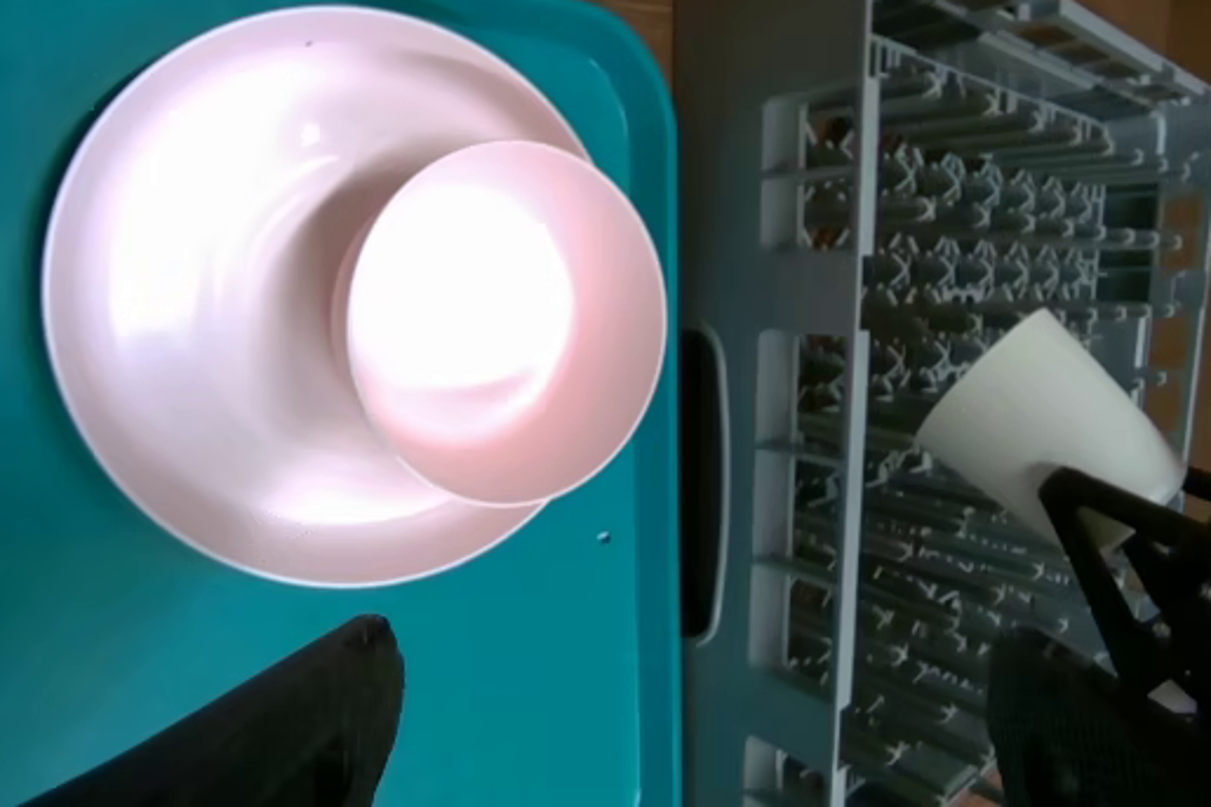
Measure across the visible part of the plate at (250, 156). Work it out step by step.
True size ≈ 17.7 cm
Edges: (269, 577), (338, 7)
Size in the image = √((338 - 269)² + (577 - 7)²) = 574 px
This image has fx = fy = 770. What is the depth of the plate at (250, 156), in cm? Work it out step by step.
Depth = focal length · true size / size in the image = 770 · 17.7 / 574 = 23.7 cm
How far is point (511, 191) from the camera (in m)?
0.274
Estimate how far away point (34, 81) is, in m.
0.203
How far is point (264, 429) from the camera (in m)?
0.242
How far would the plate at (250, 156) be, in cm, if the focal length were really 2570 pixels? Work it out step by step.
Depth = focal length · true size / size in the image = 2570 · 17.7 / 574 = 79.2 cm
